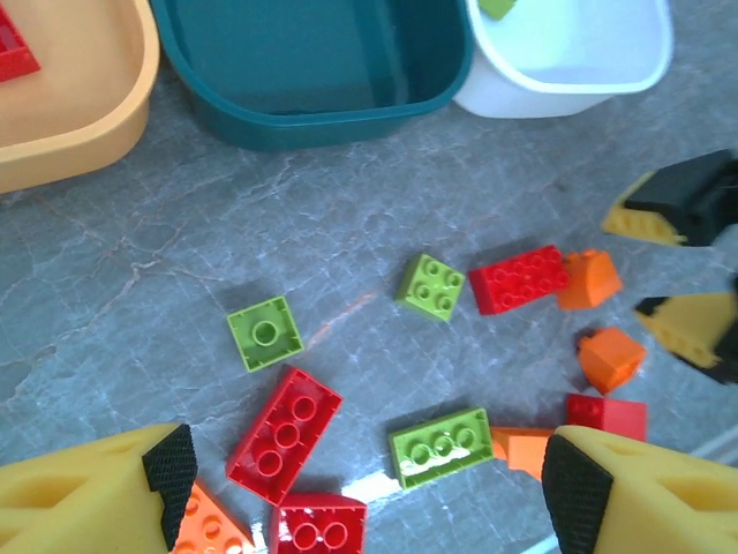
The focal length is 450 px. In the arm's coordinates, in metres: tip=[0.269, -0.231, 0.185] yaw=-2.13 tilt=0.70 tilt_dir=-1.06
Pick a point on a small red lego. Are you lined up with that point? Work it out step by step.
Small red lego: at (311, 524)
Where the gripper would land if lowered straight down: (257, 384)
Gap right in the image ≈ 0.027 m
Gap up in the image ≈ -0.071 m
Image right, in the arm's axes = (cos(yaw), sin(yaw)) = (cos(-2.13), sin(-2.13)) = (-0.531, -0.848)
Image up, in the arm's axes = (-sin(yaw), cos(yaw)) = (0.848, -0.531)
Move = gap right × image right + gap up × image up = 0.027 × (-0.531, -0.848) + (-0.071) × (0.848, -0.531) = (-0.075, 0.015) m
Target = tip + move = (0.269, -0.231) + (-0.075, 0.015) = (0.194, -0.216) m
Distance to move = √((-0.075)² + 0.015²) = 0.076 m
Lined up (within 0.02 m)? 0.076 ≥ 0.02, so no
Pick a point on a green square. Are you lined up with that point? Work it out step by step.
Green square: at (265, 331)
Where the gripper would land if lowered straight down: (257, 384)
Gap right in the image ≈ 0.001 m
Gap up in the image ≈ 0.029 m
Image right, in the arm's axes = (cos(yaw), sin(yaw)) = (cos(-2.13), sin(-2.13)) = (-0.531, -0.848)
Image up, in the arm's axes = (-sin(yaw), cos(yaw)) = (0.848, -0.531)
Move = gap right × image right + gap up × image up = 0.001 × (-0.531, -0.848) + 0.029 × (0.848, -0.531) = (0.024, -0.016) m
Target = tip + move = (0.269, -0.231) + (0.024, -0.016) = (0.293, -0.247) m
Distance to move = √(0.024² + (-0.016)²) = 0.029 m
Lined up (within 0.02 m)? 0.029 ≥ 0.02, so no
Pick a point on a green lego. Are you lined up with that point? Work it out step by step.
Green lego: at (452, 443)
Where the gripper would land if lowered straight down: (257, 384)
Gap right in the image ≈ 0.116 m
Gap up in the image ≈ -0.038 m
Image right, in the arm's axes = (cos(yaw), sin(yaw)) = (cos(-2.13), sin(-2.13)) = (-0.531, -0.848)
Image up, in the arm's axes = (-sin(yaw), cos(yaw)) = (0.848, -0.531)
Move = gap right × image right + gap up × image up = 0.116 × (-0.531, -0.848) + (-0.038) × (0.848, -0.531) = (-0.094, -0.078) m
Target = tip + move = (0.269, -0.231) + (-0.094, -0.078) = (0.175, -0.309) m
Distance to move = √((-0.094)² + (-0.078)²) = 0.122 m
Lined up (within 0.02 m)? 0.122 ≥ 0.02, so no
